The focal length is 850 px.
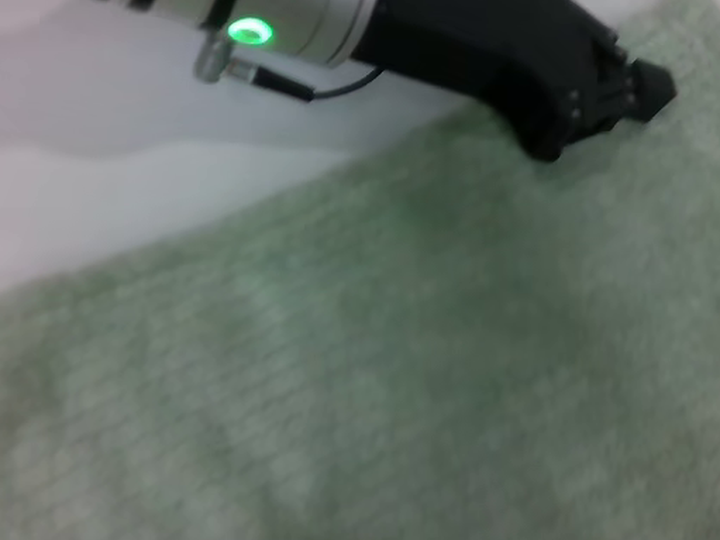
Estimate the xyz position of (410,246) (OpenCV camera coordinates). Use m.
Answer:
(0.020, -0.009, 0.336)

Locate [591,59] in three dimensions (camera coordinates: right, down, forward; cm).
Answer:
(8.9, -8.1, 32.3)

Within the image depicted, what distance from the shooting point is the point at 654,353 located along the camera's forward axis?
0.32m

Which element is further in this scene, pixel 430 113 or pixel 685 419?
pixel 430 113

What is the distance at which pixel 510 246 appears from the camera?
33.5 centimetres

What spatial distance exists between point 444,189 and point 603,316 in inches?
3.17

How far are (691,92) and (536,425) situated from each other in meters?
0.16

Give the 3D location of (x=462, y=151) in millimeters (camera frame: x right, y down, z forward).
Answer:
(43, -49, 351)

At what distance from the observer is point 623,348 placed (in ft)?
1.04

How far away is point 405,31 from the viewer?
0.29m

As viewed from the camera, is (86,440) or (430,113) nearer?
(86,440)

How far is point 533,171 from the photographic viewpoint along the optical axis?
346 millimetres

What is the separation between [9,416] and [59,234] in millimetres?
74

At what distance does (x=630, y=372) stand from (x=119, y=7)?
0.27 metres

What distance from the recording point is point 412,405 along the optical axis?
0.31m

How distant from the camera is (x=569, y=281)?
32.8 centimetres

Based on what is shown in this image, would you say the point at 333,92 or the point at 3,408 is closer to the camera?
the point at 3,408

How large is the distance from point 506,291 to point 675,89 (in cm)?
11.6

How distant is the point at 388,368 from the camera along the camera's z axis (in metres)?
0.32

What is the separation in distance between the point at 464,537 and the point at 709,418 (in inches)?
3.90

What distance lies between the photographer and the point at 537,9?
312 millimetres
